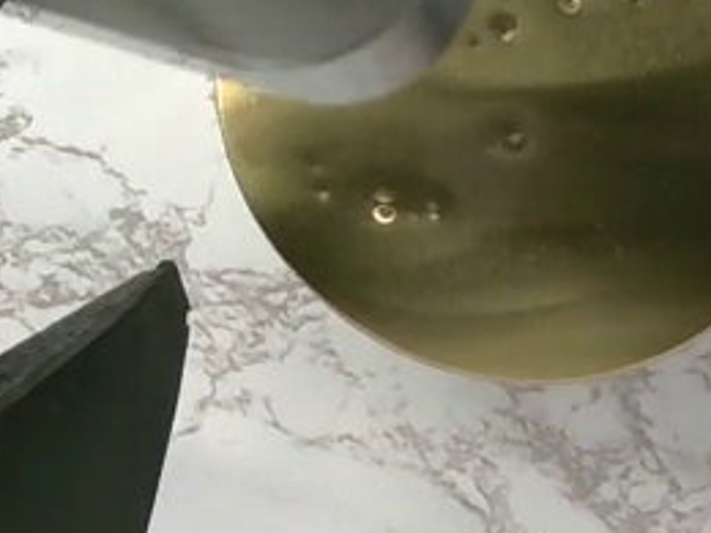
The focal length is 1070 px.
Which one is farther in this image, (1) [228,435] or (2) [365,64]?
(1) [228,435]

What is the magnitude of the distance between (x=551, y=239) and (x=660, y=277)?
0.051 feet

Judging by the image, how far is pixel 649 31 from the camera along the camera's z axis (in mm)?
128

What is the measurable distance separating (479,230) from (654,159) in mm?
26

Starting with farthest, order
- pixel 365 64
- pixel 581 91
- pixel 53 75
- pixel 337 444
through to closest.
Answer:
pixel 337 444, pixel 53 75, pixel 581 91, pixel 365 64

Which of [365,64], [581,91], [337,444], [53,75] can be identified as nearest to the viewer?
[365,64]

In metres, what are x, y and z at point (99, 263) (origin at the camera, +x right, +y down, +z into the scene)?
(-0.058, -0.001, 0.255)

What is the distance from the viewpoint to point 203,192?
23.8cm

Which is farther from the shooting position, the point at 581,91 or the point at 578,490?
the point at 578,490

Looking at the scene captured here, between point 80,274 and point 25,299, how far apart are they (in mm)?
17

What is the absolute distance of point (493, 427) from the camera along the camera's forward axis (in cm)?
24.3

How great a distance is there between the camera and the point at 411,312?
6.01 inches

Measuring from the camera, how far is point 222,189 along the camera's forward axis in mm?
237

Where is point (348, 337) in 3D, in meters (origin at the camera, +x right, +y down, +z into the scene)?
(-0.001, 0.015, 0.244)

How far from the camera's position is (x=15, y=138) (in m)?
0.247

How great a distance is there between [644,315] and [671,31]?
1.53 inches

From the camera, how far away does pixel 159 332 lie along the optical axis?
14.6 centimetres

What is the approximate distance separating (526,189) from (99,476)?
0.062 m

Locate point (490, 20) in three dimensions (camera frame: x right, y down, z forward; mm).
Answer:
(17, -31, 134)

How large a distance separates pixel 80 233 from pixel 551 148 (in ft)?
0.474

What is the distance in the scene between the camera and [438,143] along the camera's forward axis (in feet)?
0.466

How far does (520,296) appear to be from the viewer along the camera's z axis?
0.481 feet

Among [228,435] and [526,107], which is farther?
[228,435]
